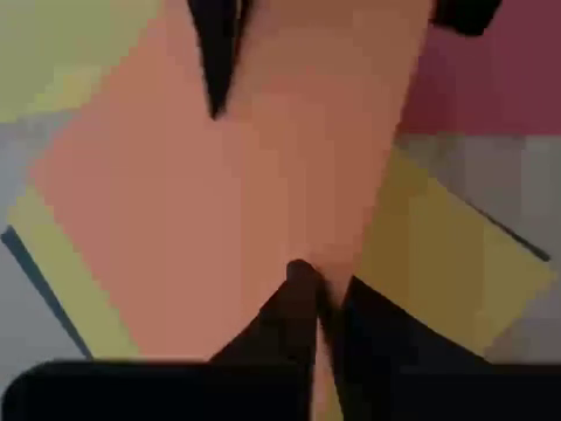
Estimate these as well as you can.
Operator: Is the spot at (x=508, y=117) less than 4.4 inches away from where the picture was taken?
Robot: No
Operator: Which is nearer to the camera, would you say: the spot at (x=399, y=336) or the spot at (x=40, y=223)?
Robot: The spot at (x=399, y=336)
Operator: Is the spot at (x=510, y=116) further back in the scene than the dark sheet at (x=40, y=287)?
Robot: No
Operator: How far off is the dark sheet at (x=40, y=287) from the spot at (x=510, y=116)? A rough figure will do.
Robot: 14 inches
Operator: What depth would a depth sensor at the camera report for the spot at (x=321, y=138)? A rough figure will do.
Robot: 4 inches
